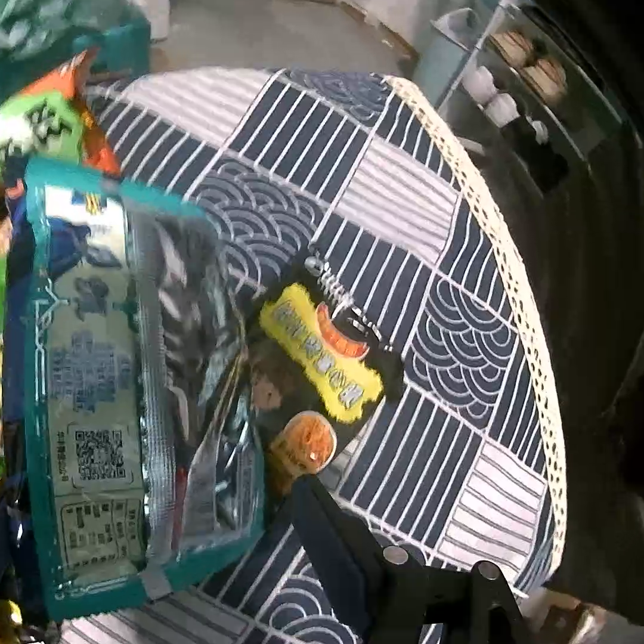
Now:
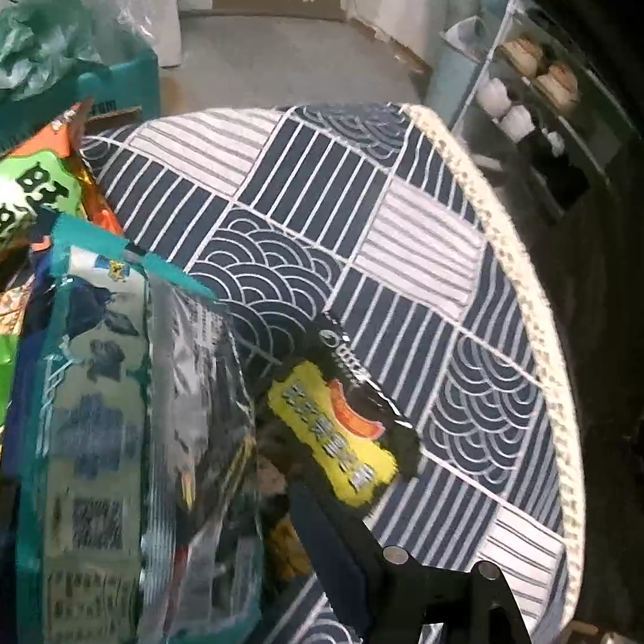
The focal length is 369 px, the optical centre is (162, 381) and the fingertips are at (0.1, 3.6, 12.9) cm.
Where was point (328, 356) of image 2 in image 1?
[314, 283]
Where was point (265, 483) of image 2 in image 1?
[261, 398]
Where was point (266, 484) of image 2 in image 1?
[262, 399]
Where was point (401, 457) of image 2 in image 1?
[386, 381]
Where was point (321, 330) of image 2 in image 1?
[306, 258]
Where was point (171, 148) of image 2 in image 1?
[165, 101]
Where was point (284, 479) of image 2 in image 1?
[278, 394]
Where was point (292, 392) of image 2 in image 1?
[282, 312]
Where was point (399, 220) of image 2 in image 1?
[379, 174]
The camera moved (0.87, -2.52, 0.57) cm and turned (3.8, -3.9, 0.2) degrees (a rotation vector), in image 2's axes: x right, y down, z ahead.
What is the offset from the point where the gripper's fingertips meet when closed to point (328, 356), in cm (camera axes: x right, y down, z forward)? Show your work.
Match in image 1: (314, 283)
Lens distortion: too large to triangulate
Estimated depth ≈ 14.5 cm
Right of the camera ≈ 7.1 cm
Down from the camera ≈ -1.0 cm
Offset = (right, down, depth) - fingertips = (7.1, -1.0, 14.5) - (0.1, 3.6, 12.9) = (7.0, -4.6, 1.6) cm
Is that point where the fingertips would close? no
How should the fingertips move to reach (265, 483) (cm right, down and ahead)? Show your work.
Match in image 1: (261, 398)
Lens distortion: too large to triangulate
Estimated depth ≈ 13.6 cm
Right of the camera ≈ 4.0 cm
Down from the camera ≈ 4.0 cm
Offset = (right, down, depth) - fingertips = (4.0, 4.0, 13.6) - (0.1, 3.6, 12.9) = (3.9, 0.4, 0.7) cm
Is that point where the fingertips would close? maybe
